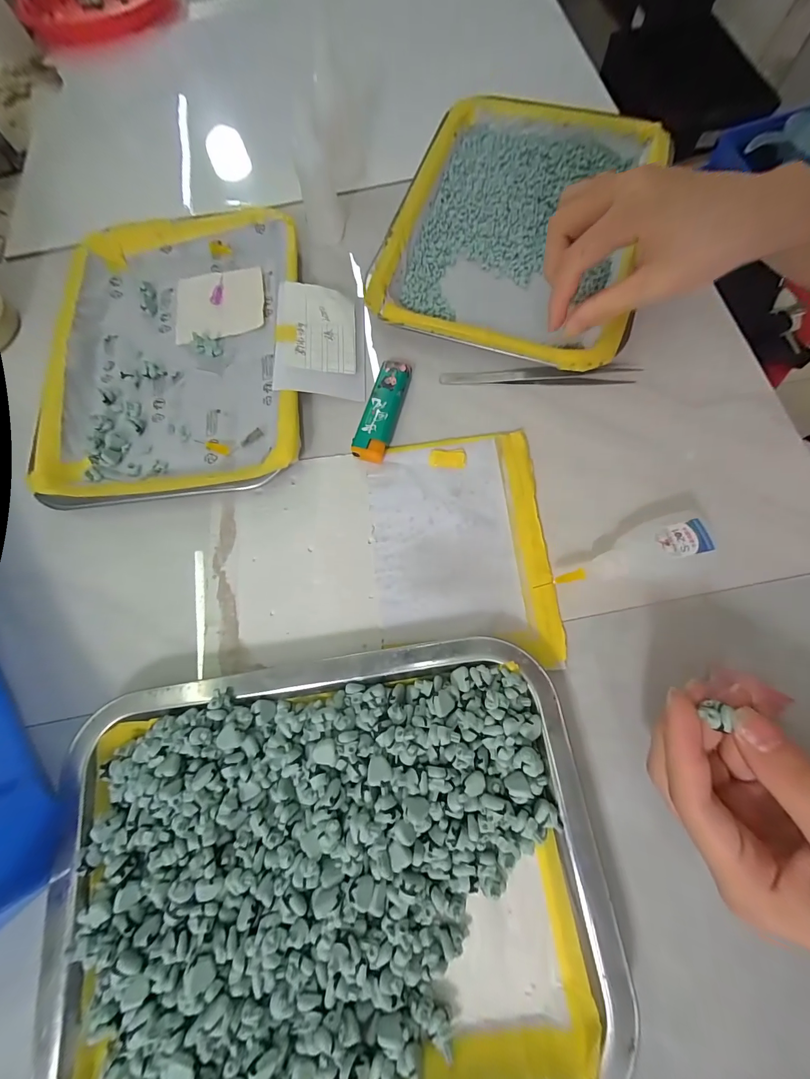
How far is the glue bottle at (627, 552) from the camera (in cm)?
22.0
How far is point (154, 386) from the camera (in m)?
0.275
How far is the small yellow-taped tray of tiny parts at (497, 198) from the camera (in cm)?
29.9
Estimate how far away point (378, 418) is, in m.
0.259
